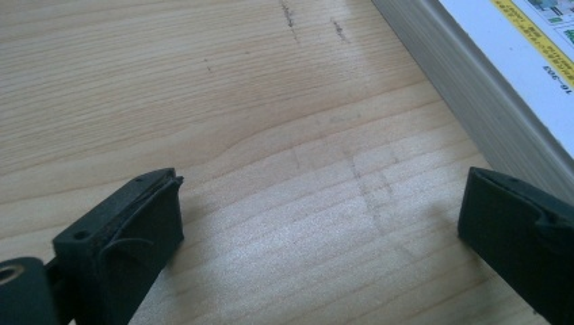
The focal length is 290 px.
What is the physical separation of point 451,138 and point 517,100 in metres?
0.025

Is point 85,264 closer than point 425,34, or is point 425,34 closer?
point 85,264

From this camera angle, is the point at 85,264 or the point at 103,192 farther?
the point at 103,192

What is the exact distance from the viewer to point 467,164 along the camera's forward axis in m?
0.107

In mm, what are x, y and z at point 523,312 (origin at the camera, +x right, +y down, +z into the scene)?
(70, 45, 86)

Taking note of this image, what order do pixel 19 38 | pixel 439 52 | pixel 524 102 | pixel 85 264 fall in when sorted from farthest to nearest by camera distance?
pixel 19 38, pixel 439 52, pixel 524 102, pixel 85 264

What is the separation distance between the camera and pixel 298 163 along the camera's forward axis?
109mm

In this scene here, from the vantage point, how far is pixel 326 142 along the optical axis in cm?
11.2

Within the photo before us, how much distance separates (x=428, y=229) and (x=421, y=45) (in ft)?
0.253

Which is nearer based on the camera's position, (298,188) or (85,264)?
(85,264)

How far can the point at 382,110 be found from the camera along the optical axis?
11.8 cm

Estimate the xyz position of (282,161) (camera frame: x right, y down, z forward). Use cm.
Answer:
(-0.1, 0.0, 10.9)

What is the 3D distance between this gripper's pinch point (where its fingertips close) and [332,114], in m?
0.027

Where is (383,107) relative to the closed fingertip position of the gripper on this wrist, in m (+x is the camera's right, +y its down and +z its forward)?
(0.029, -0.029, 0.007)

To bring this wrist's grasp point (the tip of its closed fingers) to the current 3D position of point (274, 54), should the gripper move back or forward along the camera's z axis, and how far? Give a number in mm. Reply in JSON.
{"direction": "forward", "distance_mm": 20}

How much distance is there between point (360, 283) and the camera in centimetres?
9.0

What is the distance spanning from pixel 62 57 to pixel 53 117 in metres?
0.034

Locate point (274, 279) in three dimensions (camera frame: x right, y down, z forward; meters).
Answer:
(-0.004, 0.037, 0.091)

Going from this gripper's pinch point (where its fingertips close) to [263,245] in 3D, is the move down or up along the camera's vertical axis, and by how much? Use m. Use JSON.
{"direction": "down", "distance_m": 0.021}

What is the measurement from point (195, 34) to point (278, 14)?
41 millimetres

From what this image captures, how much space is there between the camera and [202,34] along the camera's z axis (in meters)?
0.139

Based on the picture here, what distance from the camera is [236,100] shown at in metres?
0.121

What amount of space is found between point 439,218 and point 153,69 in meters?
0.130

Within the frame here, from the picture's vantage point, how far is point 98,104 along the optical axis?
0.398 ft

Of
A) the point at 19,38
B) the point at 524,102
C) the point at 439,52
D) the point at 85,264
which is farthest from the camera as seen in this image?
the point at 19,38

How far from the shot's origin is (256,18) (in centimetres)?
14.3
